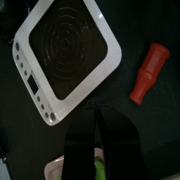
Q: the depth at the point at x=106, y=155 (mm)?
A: 103 millimetres.
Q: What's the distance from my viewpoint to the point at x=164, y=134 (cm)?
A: About 19.3 centimetres from the camera.
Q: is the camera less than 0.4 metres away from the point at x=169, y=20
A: yes
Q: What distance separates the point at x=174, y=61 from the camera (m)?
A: Depth: 0.183 metres.
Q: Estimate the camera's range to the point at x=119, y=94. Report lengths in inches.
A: 8.1 inches, roughly.
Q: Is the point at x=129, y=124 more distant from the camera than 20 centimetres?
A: no
